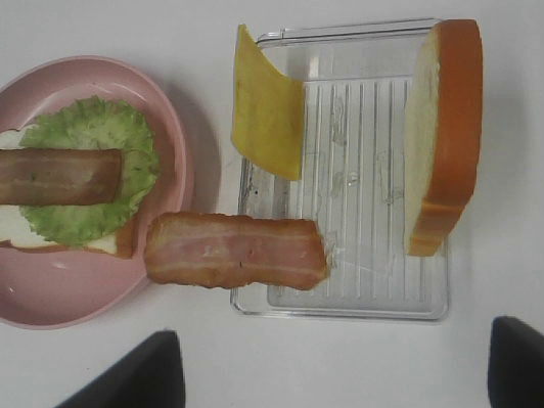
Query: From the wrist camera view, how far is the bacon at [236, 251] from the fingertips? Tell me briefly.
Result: The distance separating the bacon at [236, 251] from the fingertips is 19.6 centimetres.
